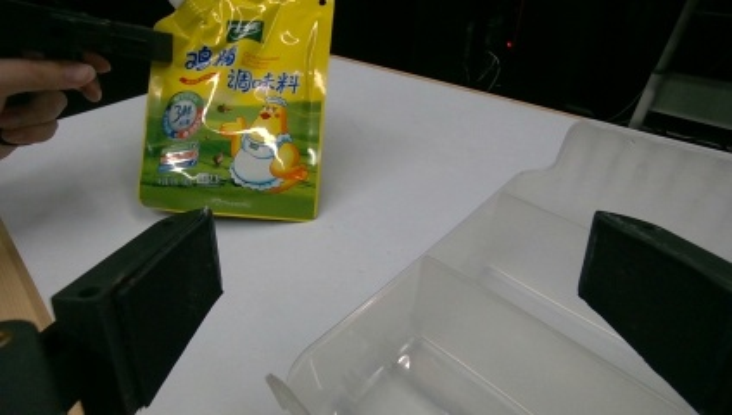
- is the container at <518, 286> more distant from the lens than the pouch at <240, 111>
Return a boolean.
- false
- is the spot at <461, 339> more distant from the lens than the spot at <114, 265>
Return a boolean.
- true
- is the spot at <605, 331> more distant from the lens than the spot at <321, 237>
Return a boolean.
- false
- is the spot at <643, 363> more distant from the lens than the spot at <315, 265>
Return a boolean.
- false
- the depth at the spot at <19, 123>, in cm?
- approximately 28.1 cm
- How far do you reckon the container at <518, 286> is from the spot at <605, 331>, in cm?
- approximately 5.2 cm
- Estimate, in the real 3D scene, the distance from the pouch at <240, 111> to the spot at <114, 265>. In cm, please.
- approximately 26.5 cm
